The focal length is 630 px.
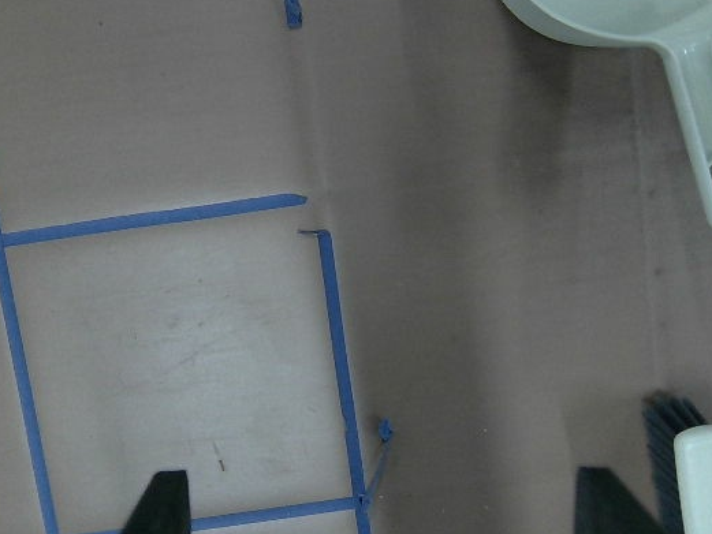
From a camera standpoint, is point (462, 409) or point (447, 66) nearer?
point (447, 66)

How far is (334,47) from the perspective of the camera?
0.454 meters

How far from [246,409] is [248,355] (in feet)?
0.136

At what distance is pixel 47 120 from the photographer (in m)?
0.451

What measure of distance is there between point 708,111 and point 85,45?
0.421 meters

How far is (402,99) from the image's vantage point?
1.511ft

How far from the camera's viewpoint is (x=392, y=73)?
1.504 feet

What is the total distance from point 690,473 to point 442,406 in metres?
0.173

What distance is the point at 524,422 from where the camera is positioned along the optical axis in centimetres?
49.3

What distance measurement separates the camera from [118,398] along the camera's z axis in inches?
18.76

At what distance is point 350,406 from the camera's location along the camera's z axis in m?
0.485

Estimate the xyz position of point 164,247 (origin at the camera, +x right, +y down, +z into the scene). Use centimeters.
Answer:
(-14.2, -1.4, 46.5)

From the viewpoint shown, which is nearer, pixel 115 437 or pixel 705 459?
pixel 705 459

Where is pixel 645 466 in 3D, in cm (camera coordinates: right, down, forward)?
(22.5, 15.5, 50.2)

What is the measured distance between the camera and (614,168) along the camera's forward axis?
0.474 meters

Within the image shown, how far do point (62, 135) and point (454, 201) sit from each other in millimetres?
290

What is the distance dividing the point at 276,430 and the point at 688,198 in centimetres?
35.5

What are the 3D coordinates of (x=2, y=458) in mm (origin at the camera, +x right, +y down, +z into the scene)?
(-270, 146, 478)

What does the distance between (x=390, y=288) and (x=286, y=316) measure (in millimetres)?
81

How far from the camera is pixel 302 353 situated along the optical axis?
1.571 ft
